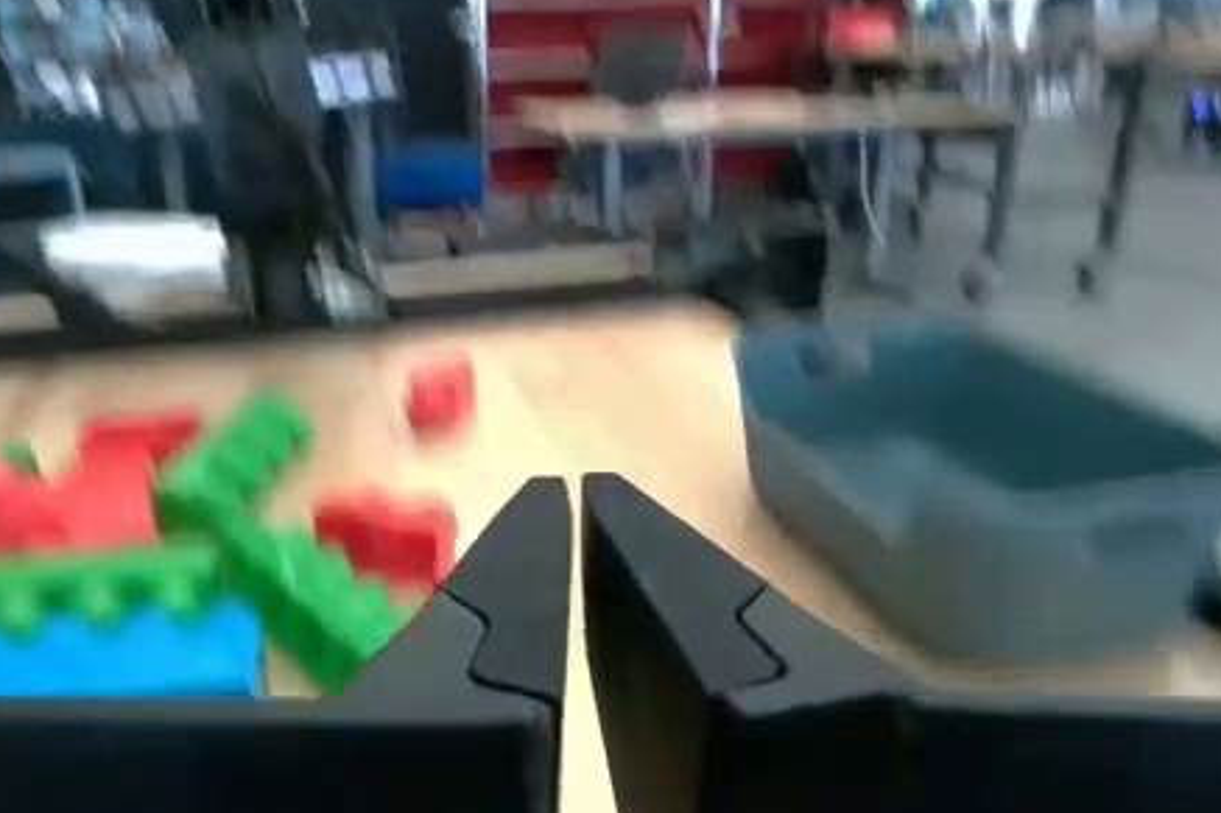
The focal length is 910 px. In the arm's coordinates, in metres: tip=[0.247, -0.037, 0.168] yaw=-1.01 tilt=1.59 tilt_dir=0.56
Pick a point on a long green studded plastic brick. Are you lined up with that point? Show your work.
Long green studded plastic brick: at (4, 590)
Spot straight below the gripper: below the image
Error right in the image ≈ -0.219 m
Error up in the image ≈ 0.224 m
Image right, in the arm's axes = (cos(yaw), sin(yaw)) = (cos(-1.01), sin(-1.01)) = (0.532, -0.847)
Image up, in the arm's axes = (-sin(yaw), cos(yaw)) = (0.847, 0.532)
Move = error right × image right + error up × image up = -0.219 × (0.532, -0.847) + 0.224 × (0.847, 0.532) = (0.073, 0.305) m
Goal = tip + move = (0.247, -0.037) + (0.073, 0.305) = (0.320, 0.268) m
Distance to move = √(0.073² + 0.305²) = 0.314 m
Lined up (within 0.02 m)? 0.314 ≥ 0.02, so no
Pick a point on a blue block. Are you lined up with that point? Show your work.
Blue block: at (157, 655)
Spot straight below the gripper: below the image
Error right in the image ≈ -0.141 m
Error up in the image ≈ 0.182 m
Image right, in the arm's axes = (cos(yaw), sin(yaw)) = (cos(-1.01), sin(-1.01)) = (0.532, -0.847)
Image up, in the arm's axes = (-sin(yaw), cos(yaw)) = (0.847, 0.532)
Move = error right × image right + error up × image up = -0.141 × (0.532, -0.847) + 0.182 × (0.847, 0.532) = (0.079, 0.216) m
Goal = tip + move = (0.247, -0.037) + (0.079, 0.216) = (0.326, 0.179) m
Distance to move = √(0.079² + 0.216²) = 0.230 m
Lined up (within 0.02 m)? 0.230 ≥ 0.02, so no
